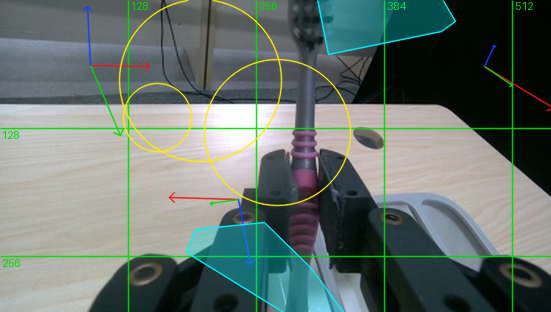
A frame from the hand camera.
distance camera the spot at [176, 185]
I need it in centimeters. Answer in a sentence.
I'd say 28.9 cm.
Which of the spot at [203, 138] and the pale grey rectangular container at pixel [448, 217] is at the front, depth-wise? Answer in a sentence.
It looks like the pale grey rectangular container at pixel [448, 217] is nearer.
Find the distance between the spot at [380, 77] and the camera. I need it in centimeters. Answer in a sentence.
It's roughly 143.7 cm from the lens.
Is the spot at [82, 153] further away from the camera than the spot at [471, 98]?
no
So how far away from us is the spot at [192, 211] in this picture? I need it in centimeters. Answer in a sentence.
The spot at [192, 211] sits about 27.3 cm away.
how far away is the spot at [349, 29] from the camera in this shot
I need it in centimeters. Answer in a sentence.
It's about 159.0 cm away.
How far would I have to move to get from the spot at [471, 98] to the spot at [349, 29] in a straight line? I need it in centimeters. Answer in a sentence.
I get 78.0 cm.
